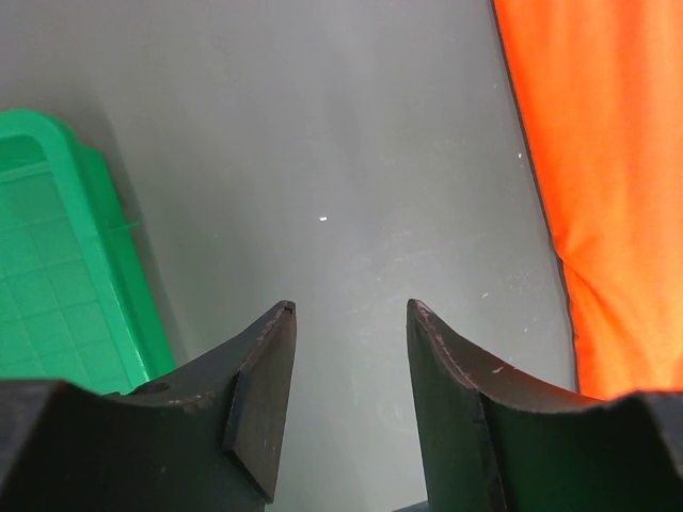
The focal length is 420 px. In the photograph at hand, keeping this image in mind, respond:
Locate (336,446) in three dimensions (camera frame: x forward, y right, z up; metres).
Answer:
(0.299, -0.007, -0.137)

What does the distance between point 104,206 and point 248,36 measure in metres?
0.127

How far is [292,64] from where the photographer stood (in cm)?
24.4

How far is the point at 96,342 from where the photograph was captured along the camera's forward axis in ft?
0.886

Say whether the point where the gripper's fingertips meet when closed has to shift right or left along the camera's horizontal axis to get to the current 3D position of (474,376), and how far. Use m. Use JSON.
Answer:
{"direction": "right", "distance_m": 0.024}

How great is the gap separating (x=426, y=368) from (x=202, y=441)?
0.067m

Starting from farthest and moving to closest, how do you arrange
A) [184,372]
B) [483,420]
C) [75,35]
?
[75,35], [184,372], [483,420]

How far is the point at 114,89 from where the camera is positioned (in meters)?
0.243

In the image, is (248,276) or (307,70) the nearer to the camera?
(307,70)

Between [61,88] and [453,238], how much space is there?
0.253 metres

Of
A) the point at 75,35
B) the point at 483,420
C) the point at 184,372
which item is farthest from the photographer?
the point at 75,35

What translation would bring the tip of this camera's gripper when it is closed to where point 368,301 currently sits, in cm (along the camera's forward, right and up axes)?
(12.9, 1.3, -1.1)

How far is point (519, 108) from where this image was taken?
0.839 feet

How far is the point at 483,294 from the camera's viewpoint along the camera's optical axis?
0.921ft

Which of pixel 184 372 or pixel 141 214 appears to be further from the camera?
pixel 141 214

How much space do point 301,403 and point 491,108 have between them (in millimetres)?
231

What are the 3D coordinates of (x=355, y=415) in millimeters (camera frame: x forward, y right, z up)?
(295, 6, -113)

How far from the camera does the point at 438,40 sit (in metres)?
0.245

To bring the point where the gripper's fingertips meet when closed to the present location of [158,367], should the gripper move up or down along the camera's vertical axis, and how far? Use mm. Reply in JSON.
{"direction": "down", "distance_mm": 46}

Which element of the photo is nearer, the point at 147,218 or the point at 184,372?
the point at 184,372

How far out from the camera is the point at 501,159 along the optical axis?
0.262 m

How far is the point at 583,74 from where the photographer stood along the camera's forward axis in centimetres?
24.6

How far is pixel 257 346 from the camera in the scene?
9.9cm

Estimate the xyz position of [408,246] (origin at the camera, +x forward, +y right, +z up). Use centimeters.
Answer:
(27.1, 4.0, 0.6)

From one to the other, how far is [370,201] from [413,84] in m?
0.074

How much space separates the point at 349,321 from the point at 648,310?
0.644 feet

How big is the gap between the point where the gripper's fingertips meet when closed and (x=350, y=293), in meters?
0.127
